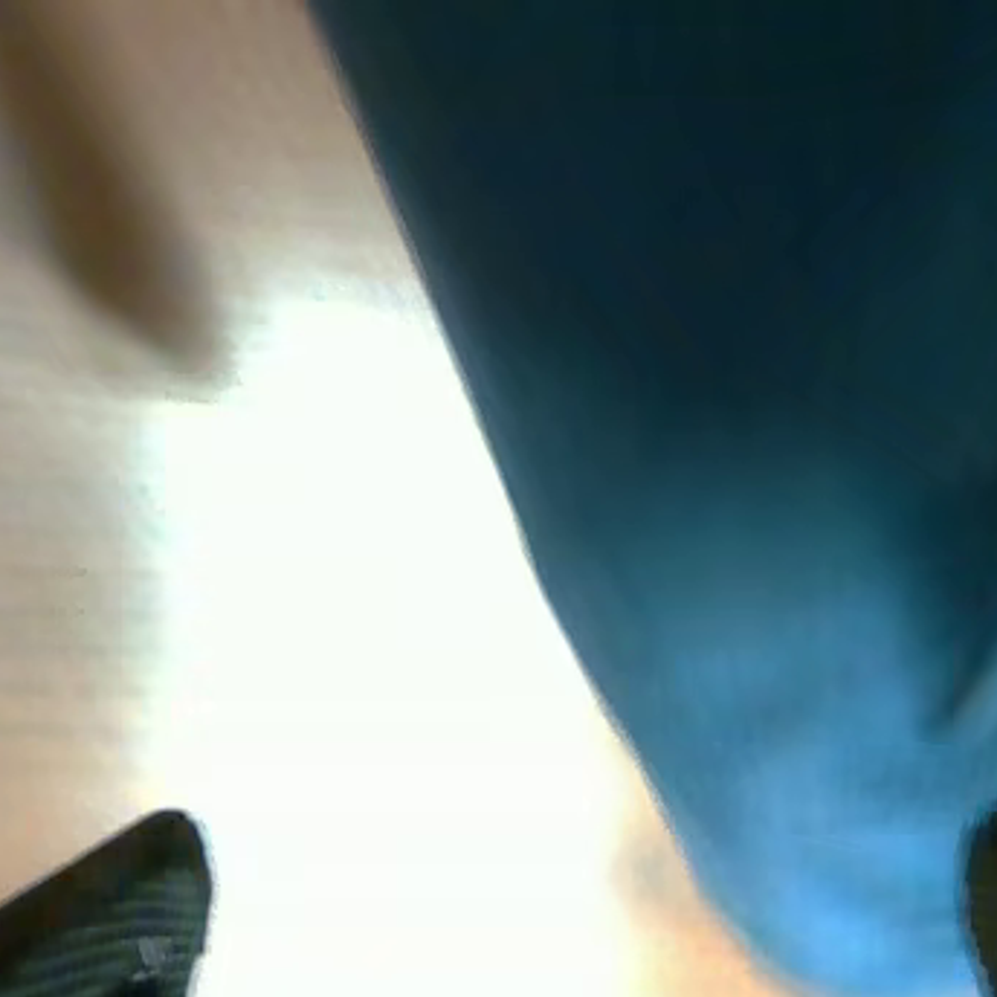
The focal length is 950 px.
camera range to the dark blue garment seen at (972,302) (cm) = 15
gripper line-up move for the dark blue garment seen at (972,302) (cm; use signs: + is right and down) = [6, -4]
